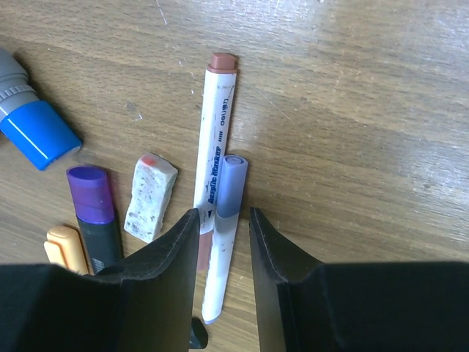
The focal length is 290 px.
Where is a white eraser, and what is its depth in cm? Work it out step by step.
Pixel: (151, 196)
Opposite edges: (131, 192), (167, 203)
Size in the image = √((167 - 131)² + (203 - 192)²) = 38 px
Physical size ≈ 2.2 cm
Depth = focal length × physical size / size in the image = 290 × 2.2 / 38 = 16.8 cm
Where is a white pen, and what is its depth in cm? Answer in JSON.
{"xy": [218, 110], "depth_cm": 12.6}
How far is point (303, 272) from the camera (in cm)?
7.0
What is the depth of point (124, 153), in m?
0.167
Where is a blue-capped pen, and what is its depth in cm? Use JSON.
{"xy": [231, 183], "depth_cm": 13.8}
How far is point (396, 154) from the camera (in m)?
0.117
